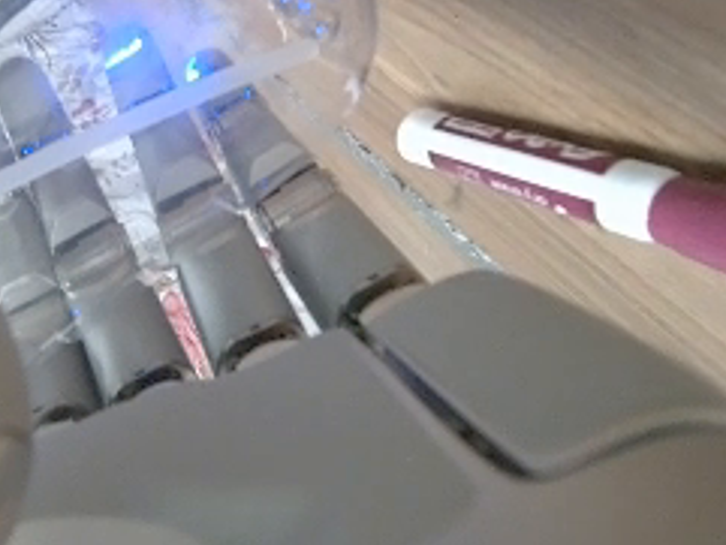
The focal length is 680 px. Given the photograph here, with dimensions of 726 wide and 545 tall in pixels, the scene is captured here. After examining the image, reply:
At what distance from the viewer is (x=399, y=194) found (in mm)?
335

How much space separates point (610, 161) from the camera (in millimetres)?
193

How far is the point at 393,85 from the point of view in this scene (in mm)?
267

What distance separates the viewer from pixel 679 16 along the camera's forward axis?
6.22 inches

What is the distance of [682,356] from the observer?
0.245 meters

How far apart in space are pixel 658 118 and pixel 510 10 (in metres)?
0.041

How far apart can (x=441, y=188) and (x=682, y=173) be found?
0.114m

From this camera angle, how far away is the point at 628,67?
17.8 cm

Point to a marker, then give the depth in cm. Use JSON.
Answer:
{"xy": [607, 191], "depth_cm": 18.8}

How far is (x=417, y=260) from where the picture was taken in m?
0.378

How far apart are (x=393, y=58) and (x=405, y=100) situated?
0.019 m

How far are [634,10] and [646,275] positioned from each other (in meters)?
0.086

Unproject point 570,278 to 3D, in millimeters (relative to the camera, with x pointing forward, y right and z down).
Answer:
(264, 65, 1)

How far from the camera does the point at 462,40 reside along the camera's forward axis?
216 millimetres

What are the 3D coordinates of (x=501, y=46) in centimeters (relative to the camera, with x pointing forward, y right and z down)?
(20.5, 3.5, -5.8)
